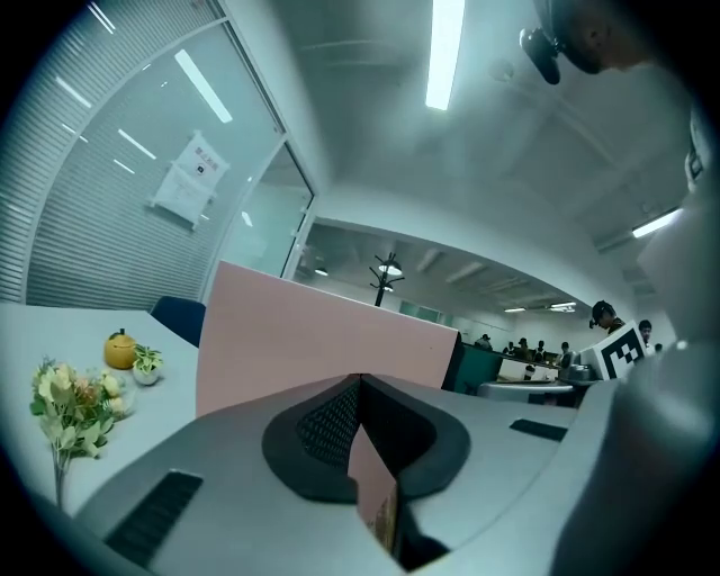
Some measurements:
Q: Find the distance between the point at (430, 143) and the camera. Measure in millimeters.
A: About 2074 mm from the camera.
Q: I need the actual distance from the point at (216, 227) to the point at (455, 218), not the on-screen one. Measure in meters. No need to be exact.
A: That's roughly 2.66 m.
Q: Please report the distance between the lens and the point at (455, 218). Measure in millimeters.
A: Maybe 2077 mm.
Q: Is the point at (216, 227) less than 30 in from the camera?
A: no
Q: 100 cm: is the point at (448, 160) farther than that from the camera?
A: yes
